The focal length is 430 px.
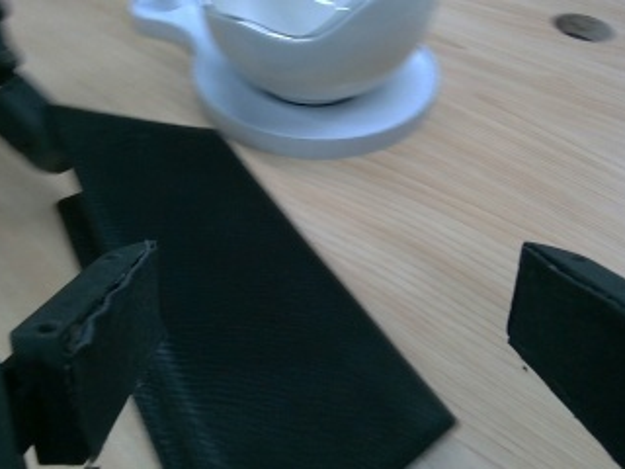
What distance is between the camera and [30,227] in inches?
8.30

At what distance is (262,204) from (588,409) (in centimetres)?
16.6

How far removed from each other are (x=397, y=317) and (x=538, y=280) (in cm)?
11.2

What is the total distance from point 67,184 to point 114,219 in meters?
0.074

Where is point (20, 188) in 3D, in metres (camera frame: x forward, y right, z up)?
(0.226, -0.160, 0.025)

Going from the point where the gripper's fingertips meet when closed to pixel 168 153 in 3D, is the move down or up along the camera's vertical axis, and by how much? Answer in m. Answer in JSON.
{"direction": "up", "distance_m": 0.048}

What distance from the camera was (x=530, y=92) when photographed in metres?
0.306

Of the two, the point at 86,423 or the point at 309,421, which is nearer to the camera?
the point at 86,423

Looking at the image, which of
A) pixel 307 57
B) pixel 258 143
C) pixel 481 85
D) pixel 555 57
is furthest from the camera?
pixel 555 57

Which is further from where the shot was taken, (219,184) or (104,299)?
(219,184)

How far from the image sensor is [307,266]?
0.196 metres

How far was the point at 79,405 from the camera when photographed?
2.38 inches

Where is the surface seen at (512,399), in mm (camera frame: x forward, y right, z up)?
(172, 80, -66)

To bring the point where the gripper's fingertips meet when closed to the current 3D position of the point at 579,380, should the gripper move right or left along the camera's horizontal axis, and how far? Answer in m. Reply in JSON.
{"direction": "right", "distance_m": 0.042}

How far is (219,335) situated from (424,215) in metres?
0.126

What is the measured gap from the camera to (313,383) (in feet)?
0.523

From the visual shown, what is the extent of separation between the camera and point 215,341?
0.163 metres

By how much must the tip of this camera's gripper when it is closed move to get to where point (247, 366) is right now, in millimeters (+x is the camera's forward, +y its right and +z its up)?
(47, -30, -43)

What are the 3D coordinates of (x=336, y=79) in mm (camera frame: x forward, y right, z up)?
(226, 13, 83)

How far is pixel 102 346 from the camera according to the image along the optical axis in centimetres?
6.6

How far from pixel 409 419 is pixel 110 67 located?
0.299m

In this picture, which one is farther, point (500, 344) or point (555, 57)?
point (555, 57)

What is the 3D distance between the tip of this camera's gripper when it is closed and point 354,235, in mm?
108

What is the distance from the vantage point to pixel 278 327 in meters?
0.172

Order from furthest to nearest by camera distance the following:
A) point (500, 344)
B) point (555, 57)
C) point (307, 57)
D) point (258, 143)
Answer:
point (555, 57), point (258, 143), point (307, 57), point (500, 344)

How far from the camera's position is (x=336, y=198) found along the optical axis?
0.234 metres

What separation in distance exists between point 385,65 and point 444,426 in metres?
0.177
